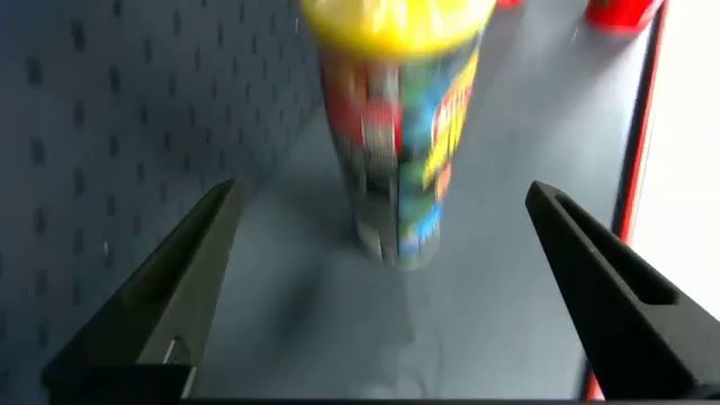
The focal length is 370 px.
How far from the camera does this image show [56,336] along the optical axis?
0.727 feet

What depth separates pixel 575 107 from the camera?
0.355 metres

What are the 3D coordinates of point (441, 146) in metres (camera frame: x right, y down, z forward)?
(0.040, -0.031, 0.180)

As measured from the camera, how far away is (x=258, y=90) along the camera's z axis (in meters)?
0.305

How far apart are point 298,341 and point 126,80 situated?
20.4cm

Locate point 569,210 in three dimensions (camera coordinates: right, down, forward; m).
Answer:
(0.064, 0.000, 0.112)

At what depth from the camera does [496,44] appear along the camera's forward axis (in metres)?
0.414

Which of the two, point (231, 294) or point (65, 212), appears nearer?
point (65, 212)

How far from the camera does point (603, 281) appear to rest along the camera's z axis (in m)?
0.088

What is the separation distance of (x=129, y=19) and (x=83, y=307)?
175 mm

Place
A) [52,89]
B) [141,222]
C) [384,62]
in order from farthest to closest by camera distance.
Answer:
[141,222] → [52,89] → [384,62]

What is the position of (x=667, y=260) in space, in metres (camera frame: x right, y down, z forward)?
(0.235, 0.038, 0.279)

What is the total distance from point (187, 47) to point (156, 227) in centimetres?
12.5

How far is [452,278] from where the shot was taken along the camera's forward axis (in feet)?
0.936

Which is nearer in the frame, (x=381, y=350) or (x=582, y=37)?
(x=381, y=350)

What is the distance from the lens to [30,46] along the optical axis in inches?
6.46

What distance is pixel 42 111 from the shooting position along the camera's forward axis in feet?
0.578

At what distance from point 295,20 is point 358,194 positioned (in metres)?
0.184

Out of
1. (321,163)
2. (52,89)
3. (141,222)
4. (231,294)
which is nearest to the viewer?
(52,89)

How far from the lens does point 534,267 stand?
281mm

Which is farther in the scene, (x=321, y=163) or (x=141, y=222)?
(x=321, y=163)

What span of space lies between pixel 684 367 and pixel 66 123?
0.252 metres

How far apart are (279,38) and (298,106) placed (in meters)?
0.068
